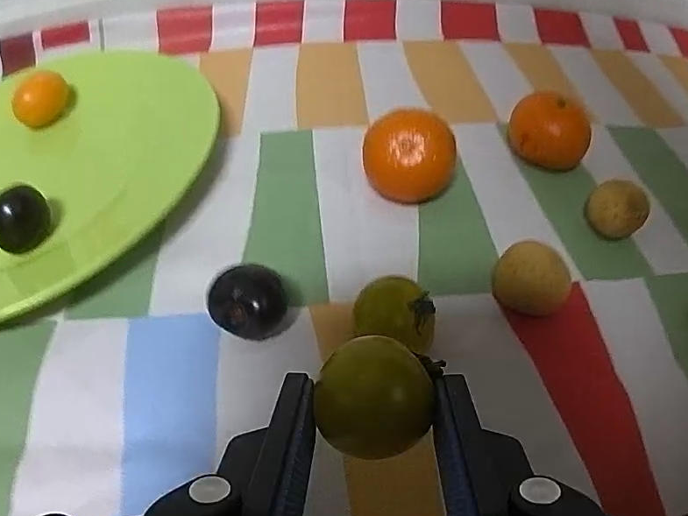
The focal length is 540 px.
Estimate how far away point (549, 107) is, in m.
0.240
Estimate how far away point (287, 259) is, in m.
0.211
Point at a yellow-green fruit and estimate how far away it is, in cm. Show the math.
Location: (533, 280)
Edges: (516, 311), (548, 247)
Size in the image = sqrt((548 - 516)^2 + (311 - 247)^2) = 72 px
True size ≈ 2.6 cm
Depth = focal length * true size / size in the image = 540 * 2.6 / 72 = 19.5 cm
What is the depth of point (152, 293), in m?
0.197
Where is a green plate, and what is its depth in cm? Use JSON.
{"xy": [133, 138], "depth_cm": 25.7}
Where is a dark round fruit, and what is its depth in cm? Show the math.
Location: (245, 300)
Edges: (207, 301), (287, 301)
Size in the image = 287 - 207 = 80 px
True size ≈ 2.7 cm
Depth = focal length * true size / size in the image = 540 * 2.7 / 80 = 18.2 cm
